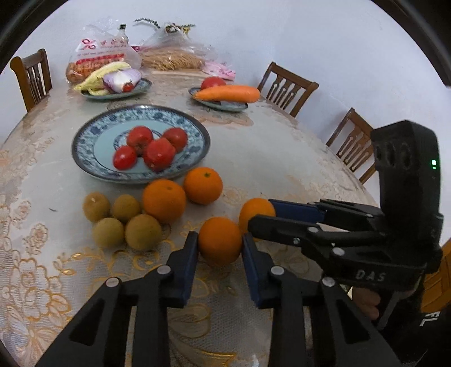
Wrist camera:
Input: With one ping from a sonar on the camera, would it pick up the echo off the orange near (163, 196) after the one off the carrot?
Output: no
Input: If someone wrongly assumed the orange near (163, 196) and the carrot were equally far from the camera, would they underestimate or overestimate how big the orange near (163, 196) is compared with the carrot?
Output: overestimate
